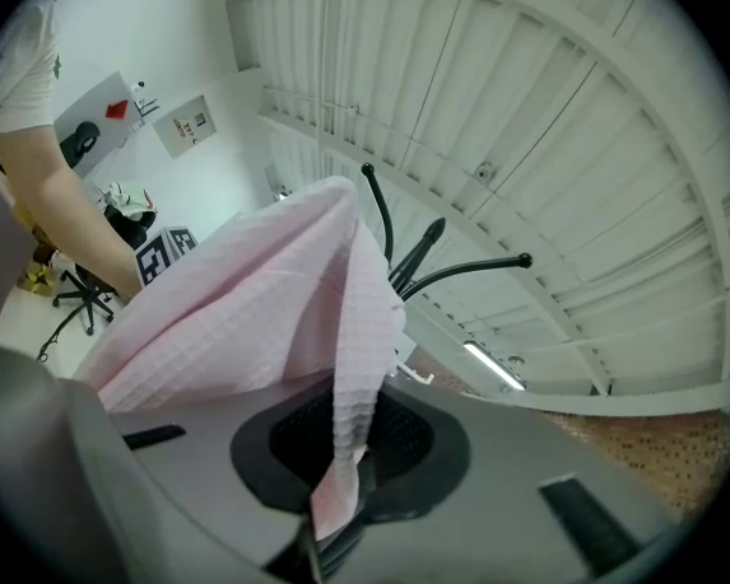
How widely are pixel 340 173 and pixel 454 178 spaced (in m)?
1.307

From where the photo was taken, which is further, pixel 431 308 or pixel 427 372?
pixel 427 372

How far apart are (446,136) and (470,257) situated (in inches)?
44.08

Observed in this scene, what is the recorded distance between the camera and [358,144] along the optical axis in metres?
1.506

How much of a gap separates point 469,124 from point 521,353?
2728 millimetres

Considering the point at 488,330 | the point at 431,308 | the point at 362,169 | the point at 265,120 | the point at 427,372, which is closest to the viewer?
the point at 362,169

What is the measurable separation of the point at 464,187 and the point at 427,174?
0.318 meters

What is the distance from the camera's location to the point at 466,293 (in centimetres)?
216.5

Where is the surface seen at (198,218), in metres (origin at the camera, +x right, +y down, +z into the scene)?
(-2.329, -1.006, 2.008)

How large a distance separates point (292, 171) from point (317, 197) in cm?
318.5

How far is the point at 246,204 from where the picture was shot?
2651 mm

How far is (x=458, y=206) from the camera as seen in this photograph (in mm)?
1435

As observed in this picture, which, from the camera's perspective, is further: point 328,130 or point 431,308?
point 431,308

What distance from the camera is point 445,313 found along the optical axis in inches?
111.46

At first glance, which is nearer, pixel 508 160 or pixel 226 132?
pixel 508 160

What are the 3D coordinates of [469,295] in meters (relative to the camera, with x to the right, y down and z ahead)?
(1.252, 0.058, 2.172)

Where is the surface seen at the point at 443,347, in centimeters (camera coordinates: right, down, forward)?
(138.8, 99.2, 323.4)

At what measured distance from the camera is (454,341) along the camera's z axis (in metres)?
2.983

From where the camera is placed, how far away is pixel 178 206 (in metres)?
1.625

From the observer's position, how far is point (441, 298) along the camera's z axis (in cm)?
260.7

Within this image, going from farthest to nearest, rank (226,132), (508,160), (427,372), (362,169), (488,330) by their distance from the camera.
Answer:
(427,372) → (488,330) → (226,132) → (508,160) → (362,169)

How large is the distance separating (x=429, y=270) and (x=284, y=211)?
239.8 cm

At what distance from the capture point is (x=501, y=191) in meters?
1.099
